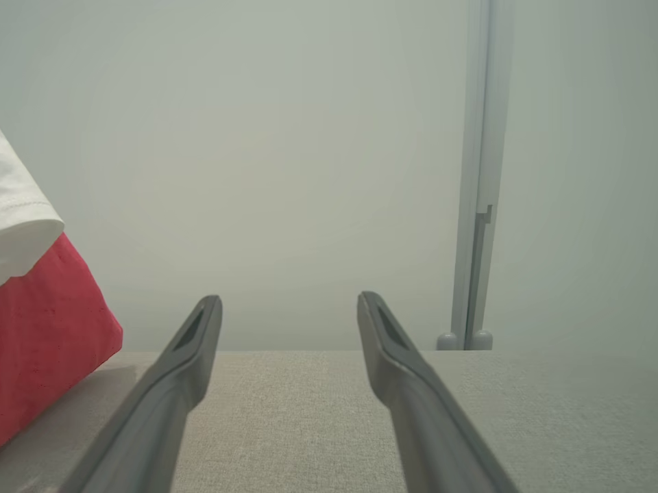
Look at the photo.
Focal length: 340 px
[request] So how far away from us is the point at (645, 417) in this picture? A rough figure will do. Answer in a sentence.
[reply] The camera is separated from the point at (645, 417) by 31 cm.
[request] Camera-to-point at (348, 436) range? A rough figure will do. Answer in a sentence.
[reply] From the lens, the point at (348, 436) is about 29 cm away.
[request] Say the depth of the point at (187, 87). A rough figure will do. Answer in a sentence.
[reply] The point at (187, 87) appears at a camera distance of 62 cm.
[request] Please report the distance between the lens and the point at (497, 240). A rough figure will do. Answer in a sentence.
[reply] The depth at the point at (497, 240) is 68 cm.
